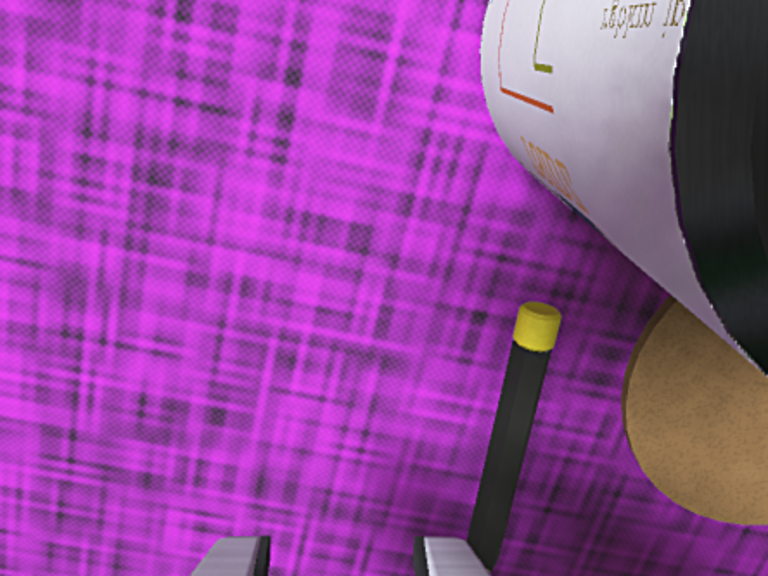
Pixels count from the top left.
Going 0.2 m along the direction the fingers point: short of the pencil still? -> No
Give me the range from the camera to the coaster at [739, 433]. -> 0.183 m
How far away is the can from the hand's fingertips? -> 0.085 m
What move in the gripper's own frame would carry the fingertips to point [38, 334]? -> 0.085 m to the left, 0.003 m up, 0.080 m forward
